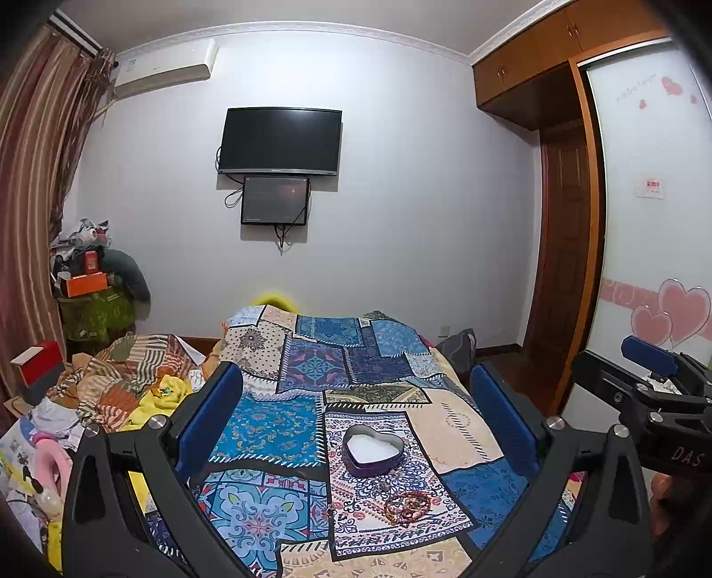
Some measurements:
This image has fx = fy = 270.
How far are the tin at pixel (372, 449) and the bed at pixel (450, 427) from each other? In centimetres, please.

About 19.0 centimetres

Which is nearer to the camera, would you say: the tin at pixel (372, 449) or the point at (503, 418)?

The point at (503, 418)

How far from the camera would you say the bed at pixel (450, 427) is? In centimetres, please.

About 48.1 centimetres

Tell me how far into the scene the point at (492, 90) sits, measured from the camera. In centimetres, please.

About 144.0 centimetres

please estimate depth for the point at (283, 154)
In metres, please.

About 1.432 metres

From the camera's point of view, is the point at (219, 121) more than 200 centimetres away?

No

